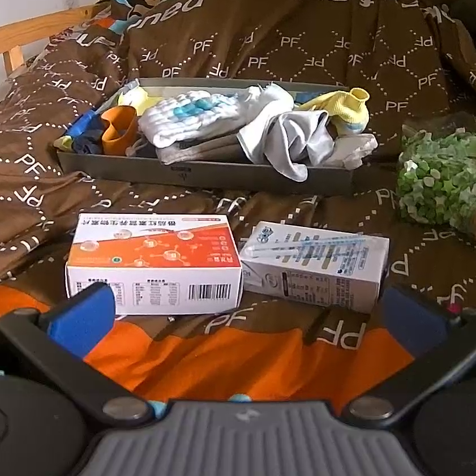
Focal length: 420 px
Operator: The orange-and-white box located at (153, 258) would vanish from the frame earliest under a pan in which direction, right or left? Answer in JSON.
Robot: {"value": "right"}
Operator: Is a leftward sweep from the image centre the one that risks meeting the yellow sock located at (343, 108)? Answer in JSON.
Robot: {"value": "no"}
